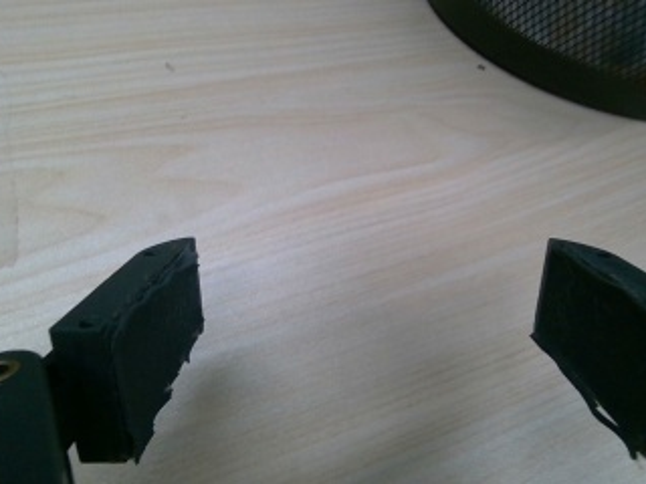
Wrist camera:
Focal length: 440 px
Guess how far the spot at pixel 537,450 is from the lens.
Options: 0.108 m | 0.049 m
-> 0.108 m
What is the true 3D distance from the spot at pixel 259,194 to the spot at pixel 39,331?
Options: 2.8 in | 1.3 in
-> 2.8 in
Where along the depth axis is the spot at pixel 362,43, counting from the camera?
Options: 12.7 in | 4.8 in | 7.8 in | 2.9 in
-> 7.8 in
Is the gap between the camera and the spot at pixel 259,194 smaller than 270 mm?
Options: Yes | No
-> Yes
